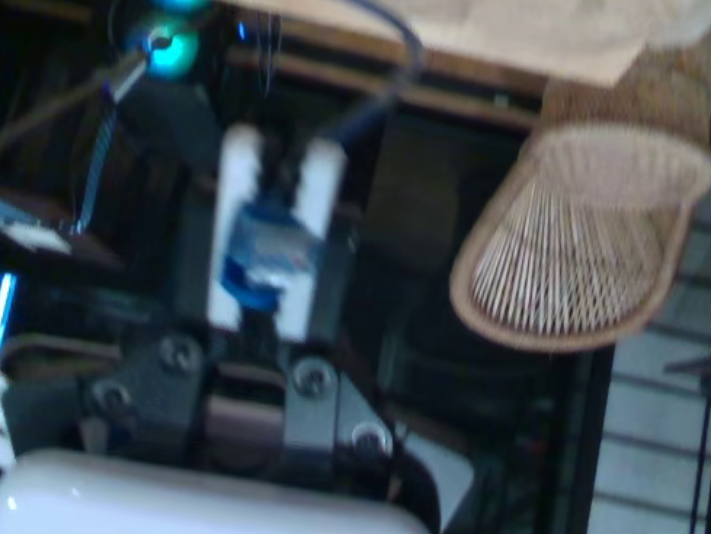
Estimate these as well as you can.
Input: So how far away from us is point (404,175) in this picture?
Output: Around 2538 millimeters.
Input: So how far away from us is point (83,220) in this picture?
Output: Around 1834 millimeters.
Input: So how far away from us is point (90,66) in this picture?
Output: Around 1808 millimeters.
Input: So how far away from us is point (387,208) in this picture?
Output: Around 2534 millimeters.
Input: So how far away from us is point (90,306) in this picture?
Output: Around 2321 millimeters.
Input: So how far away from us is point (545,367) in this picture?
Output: Around 2436 millimeters.
